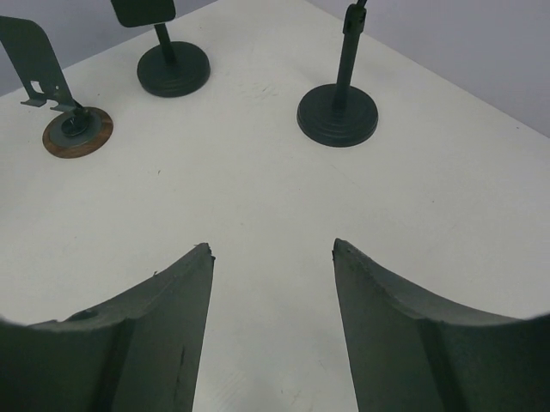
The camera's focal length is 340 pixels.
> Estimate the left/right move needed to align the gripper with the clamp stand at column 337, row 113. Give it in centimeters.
My estimate is 8.5 cm right.
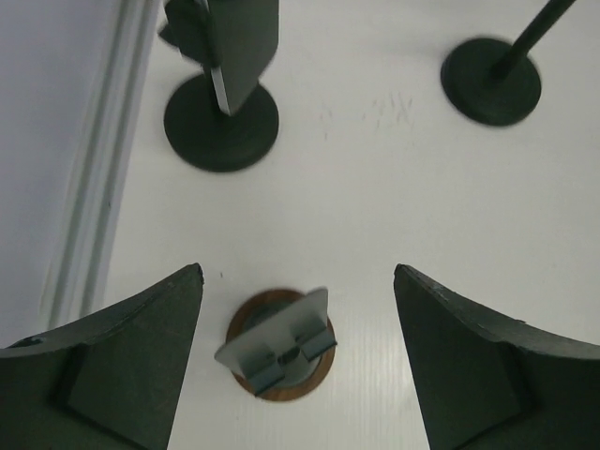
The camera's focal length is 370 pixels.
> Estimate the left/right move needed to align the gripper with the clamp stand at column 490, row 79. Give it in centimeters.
My estimate is 20.6 cm right.
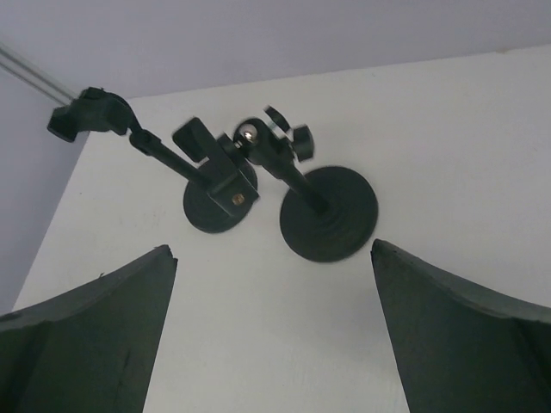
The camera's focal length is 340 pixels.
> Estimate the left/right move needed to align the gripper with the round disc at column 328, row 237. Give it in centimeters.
My estimate is 5.6 cm right.
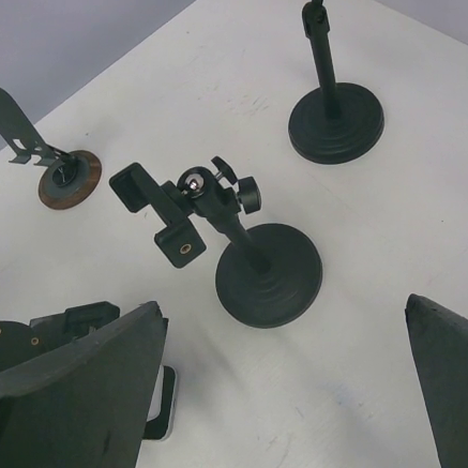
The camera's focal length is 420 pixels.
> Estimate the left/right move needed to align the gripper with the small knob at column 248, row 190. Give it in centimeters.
My estimate is 2.8 cm left.
